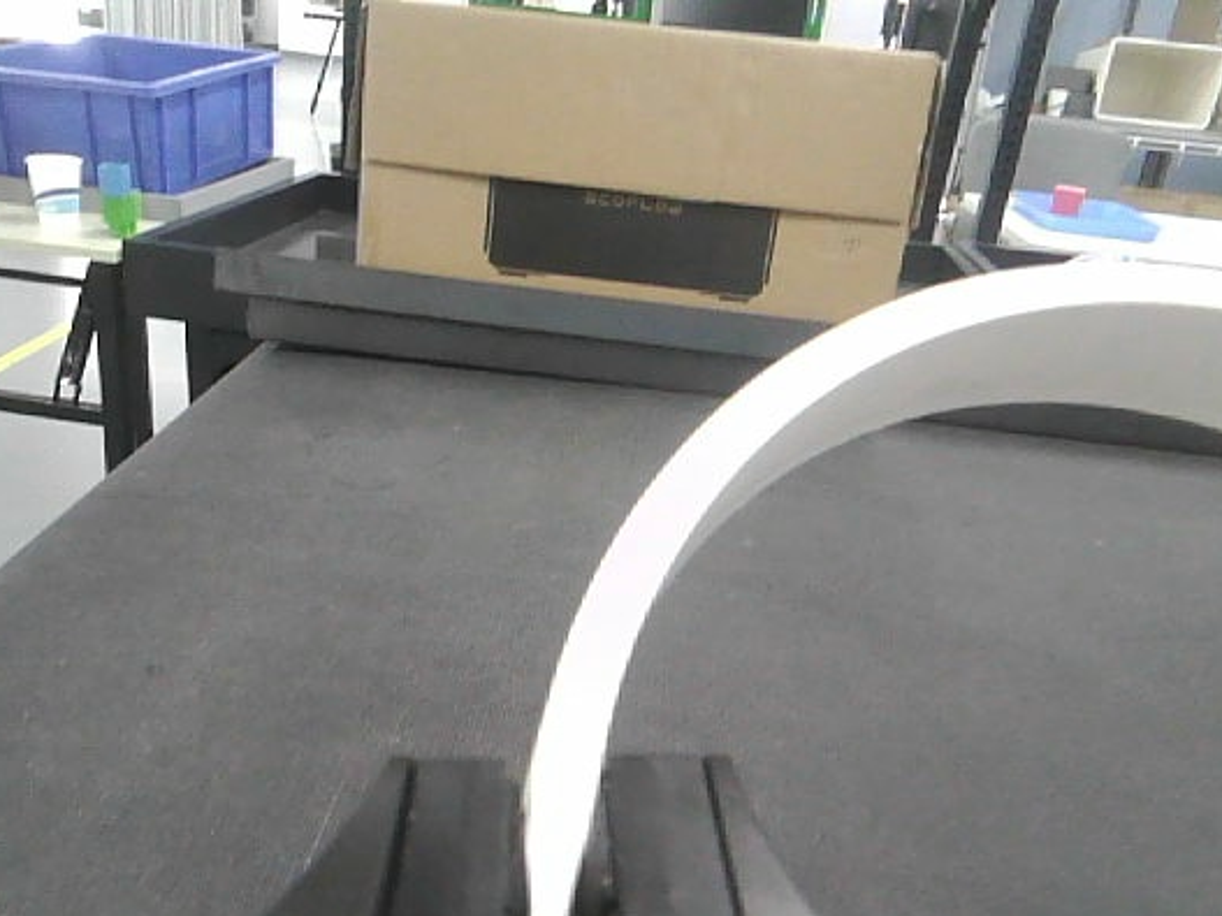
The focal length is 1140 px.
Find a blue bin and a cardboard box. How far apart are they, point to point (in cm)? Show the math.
Blue bin: at (179, 110), depth: about 152.3 cm
Cardboard box: at (622, 161), depth: about 92.6 cm
Offset in the image plane: about 59.7 cm
Depth offset = 152.3 - 92.6 = 59.7 cm
Distance = sqrt(offset in the image plane^2 + depth offset^2) = sqrt(59.7^2 + 59.7^2) = 84.4 cm
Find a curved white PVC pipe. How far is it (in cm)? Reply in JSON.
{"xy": [1174, 342], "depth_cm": 15.7}
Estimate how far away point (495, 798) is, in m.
0.099
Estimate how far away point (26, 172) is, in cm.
150.5
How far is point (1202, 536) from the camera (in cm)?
80.2
